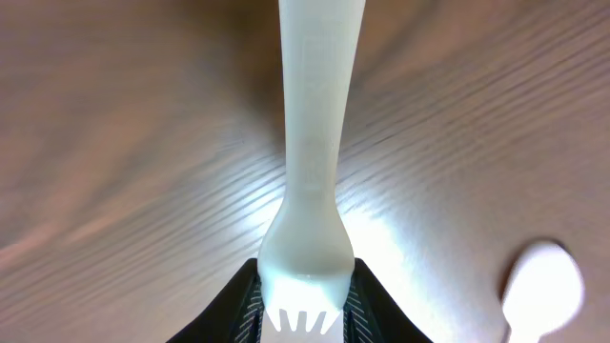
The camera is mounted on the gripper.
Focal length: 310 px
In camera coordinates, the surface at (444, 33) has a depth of 10.0 centimetres.
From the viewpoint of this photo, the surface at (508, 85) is 10.7 centimetres away.
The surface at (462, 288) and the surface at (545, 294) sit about 4.2 centimetres from each other.
